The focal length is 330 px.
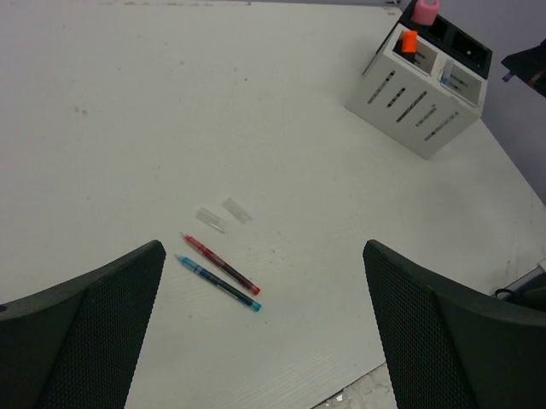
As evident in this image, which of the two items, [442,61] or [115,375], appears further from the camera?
[442,61]

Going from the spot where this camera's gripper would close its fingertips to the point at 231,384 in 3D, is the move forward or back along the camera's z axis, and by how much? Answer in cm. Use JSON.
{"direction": "forward", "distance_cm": 21.7}

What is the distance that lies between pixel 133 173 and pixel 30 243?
0.139 metres

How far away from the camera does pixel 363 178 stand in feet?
1.849

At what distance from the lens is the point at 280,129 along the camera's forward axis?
552 mm

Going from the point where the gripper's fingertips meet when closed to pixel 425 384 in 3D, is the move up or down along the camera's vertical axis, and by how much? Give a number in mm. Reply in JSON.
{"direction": "down", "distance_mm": 25}

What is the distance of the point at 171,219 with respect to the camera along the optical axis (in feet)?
1.398

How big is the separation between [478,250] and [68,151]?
2.139ft

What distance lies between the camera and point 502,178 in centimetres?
68.8

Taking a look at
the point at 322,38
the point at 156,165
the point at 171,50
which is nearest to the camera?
the point at 156,165

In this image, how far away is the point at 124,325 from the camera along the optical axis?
0.111 m

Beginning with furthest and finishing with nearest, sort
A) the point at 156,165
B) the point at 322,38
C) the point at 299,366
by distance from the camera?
1. the point at 322,38
2. the point at 156,165
3. the point at 299,366

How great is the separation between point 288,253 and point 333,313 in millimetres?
98

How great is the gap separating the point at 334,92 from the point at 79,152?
1.472 feet

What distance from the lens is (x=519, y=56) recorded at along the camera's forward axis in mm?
467

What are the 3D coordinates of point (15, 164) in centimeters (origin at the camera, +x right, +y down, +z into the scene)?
(-31.5, -5.2, 39.4)

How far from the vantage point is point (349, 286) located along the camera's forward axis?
46.4 cm

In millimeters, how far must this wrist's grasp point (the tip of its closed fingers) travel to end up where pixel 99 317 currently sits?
69

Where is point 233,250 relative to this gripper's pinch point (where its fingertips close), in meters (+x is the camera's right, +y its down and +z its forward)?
(-0.050, 0.033, 0.286)

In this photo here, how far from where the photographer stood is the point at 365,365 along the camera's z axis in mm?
421

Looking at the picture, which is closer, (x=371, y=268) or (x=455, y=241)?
(x=371, y=268)

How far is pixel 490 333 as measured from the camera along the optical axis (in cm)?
6.3

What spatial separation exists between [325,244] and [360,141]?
22.4 centimetres

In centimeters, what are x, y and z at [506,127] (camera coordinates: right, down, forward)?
(52.5, -18.4, 75.8)

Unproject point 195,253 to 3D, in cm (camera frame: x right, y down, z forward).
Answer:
(-10.3, 5.8, 41.6)

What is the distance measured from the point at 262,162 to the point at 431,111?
0.301 metres

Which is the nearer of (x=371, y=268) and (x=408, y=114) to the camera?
(x=371, y=268)
